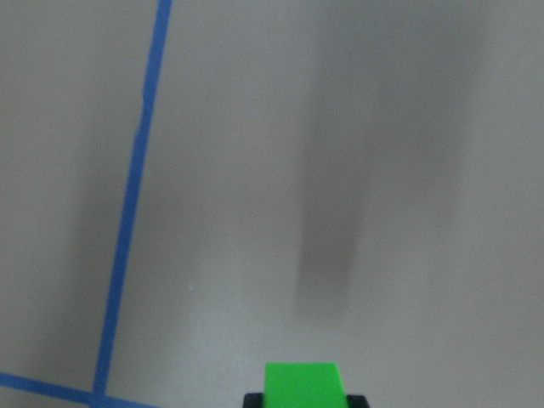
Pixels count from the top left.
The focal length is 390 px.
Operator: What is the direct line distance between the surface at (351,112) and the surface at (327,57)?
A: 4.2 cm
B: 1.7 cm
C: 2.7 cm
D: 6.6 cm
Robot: A
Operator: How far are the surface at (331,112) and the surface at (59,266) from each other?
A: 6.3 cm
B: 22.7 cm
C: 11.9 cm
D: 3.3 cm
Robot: B
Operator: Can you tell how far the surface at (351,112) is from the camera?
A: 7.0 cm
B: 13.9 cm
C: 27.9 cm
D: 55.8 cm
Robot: C
